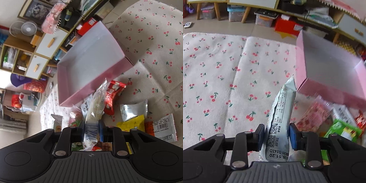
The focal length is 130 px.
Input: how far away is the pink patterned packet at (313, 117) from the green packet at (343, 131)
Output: 5.8 cm
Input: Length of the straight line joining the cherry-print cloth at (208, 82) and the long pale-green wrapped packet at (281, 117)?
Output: 16.5 cm
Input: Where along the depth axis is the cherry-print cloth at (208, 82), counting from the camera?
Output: 22.2 cm
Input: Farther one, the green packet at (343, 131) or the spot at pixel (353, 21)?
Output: The spot at pixel (353, 21)
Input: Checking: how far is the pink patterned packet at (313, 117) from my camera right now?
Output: 21.2 cm
